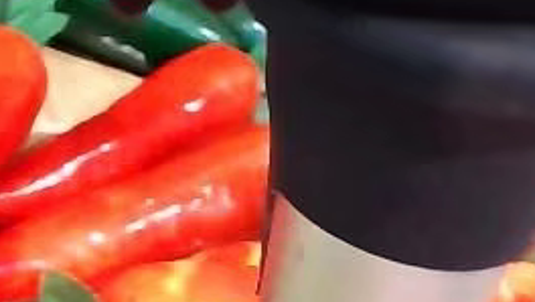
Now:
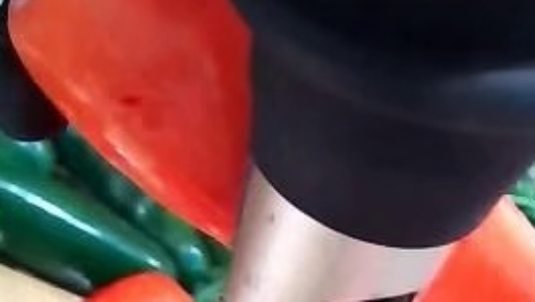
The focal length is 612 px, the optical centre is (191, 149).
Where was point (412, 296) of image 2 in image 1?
on the gripper
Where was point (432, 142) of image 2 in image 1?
on the gripper
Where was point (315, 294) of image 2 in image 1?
on the gripper
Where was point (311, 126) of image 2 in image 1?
on the gripper
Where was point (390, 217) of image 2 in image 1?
on the gripper
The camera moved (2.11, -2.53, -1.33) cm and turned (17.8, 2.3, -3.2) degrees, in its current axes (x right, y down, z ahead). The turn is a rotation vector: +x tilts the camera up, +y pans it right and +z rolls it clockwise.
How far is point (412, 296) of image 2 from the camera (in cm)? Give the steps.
Match in image 1: it moves with the camera, so can't triangulate
Depth by eye: about 7.8 cm
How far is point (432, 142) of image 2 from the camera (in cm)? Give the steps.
Match in image 1: it moves with the camera, so can't triangulate
Depth by eye: about 6.3 cm
